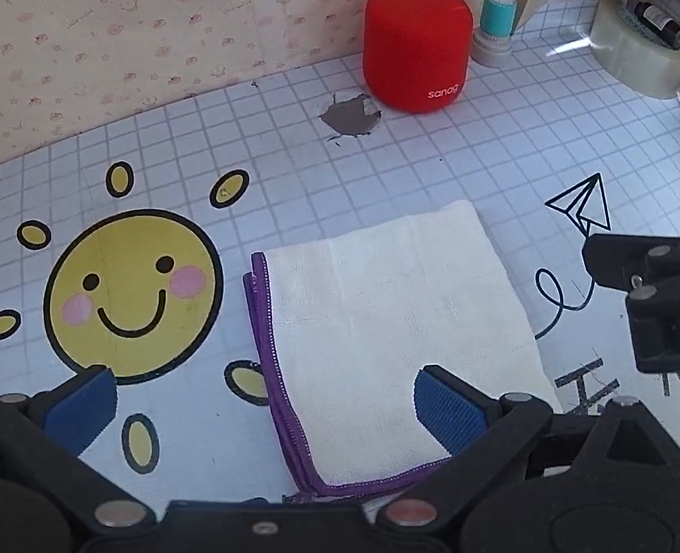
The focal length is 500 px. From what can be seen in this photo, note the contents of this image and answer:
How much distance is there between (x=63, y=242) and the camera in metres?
0.292

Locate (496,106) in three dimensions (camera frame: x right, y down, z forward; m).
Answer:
(0.126, -0.129, 0.357)

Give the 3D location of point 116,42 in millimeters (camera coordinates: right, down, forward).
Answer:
(-151, -164, 290)

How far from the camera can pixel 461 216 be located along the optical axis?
28.3cm

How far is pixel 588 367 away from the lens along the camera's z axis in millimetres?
261

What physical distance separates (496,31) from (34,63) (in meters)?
0.353

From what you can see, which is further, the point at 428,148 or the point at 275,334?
the point at 428,148

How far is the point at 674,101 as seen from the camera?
0.371m

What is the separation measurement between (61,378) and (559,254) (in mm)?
314

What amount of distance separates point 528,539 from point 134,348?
25.0 centimetres

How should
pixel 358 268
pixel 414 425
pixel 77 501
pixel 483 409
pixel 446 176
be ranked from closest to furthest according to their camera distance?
pixel 77 501 → pixel 483 409 → pixel 414 425 → pixel 358 268 → pixel 446 176

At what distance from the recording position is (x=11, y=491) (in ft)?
0.177

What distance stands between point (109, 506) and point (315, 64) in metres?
0.379

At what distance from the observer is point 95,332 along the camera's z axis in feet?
0.865

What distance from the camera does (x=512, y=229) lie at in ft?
0.998

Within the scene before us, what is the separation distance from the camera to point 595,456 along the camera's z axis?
0.072 metres

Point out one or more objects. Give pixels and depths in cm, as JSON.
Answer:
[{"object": "cream towel", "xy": [390, 331], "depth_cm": 25.4}]
